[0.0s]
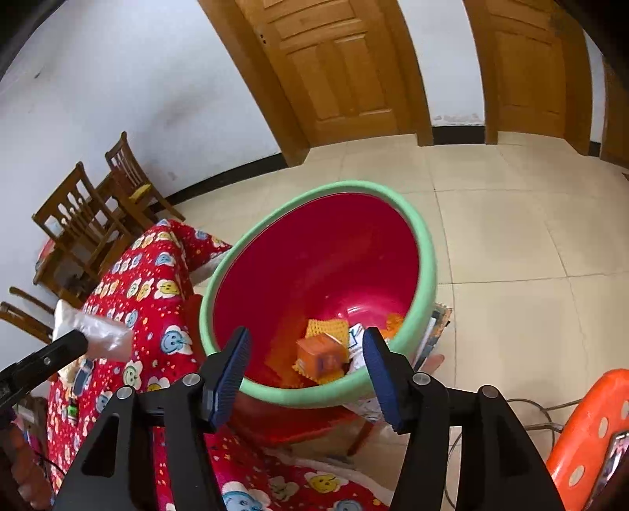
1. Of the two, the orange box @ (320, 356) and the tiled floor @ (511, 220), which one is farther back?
tiled floor
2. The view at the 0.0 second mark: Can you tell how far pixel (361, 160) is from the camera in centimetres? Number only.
133
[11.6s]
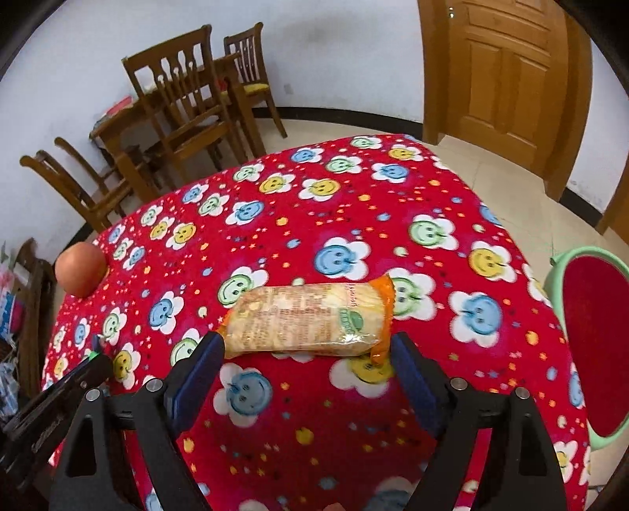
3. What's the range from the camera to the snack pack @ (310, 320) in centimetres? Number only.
12
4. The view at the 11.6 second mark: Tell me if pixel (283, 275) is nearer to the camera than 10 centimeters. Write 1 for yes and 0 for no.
0
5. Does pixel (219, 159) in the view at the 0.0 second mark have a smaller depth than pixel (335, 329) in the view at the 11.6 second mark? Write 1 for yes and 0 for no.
0
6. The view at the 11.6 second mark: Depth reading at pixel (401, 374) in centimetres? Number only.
9
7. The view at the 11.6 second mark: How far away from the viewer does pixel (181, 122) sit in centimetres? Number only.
82
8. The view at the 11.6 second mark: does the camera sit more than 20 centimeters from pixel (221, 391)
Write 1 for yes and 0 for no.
0
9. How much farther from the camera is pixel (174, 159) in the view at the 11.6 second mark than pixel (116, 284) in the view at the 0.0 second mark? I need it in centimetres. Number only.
54
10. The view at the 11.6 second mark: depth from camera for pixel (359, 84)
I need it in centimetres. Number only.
124
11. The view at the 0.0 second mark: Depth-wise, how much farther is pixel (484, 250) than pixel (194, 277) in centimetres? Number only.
20
